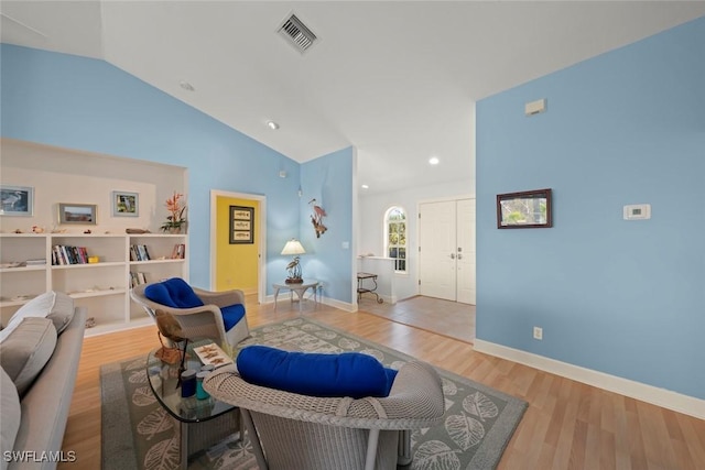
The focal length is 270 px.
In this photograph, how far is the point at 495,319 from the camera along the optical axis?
2.75 meters

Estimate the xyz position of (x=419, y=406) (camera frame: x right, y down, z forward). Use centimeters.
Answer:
(21, 54, 83)

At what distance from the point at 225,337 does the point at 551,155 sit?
3394 millimetres

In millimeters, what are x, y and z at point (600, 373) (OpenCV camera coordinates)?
(2035, 1137, 2172)

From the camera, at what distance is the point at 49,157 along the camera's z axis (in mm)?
3209

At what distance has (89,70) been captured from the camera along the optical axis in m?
3.24

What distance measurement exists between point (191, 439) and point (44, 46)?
14.4 ft

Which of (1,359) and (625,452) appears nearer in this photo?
(1,359)

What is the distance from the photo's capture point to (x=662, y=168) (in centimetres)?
195

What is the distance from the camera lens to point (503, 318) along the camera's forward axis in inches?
106

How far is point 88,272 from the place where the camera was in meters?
3.49

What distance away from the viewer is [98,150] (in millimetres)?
3303

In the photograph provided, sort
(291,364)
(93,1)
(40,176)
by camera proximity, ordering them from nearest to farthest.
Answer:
(291,364) → (93,1) → (40,176)

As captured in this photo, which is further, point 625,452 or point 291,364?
point 625,452

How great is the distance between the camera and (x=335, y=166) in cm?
467

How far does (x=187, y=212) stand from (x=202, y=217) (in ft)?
0.68

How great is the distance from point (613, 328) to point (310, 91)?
3776 mm

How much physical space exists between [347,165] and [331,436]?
13.1 ft

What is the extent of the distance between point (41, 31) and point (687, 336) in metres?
6.33

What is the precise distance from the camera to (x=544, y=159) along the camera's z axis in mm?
2455

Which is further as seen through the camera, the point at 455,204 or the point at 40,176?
the point at 455,204

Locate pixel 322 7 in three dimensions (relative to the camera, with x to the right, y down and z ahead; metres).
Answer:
(-0.25, -1.85, 2.15)

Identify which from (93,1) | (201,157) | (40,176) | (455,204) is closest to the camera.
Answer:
(93,1)
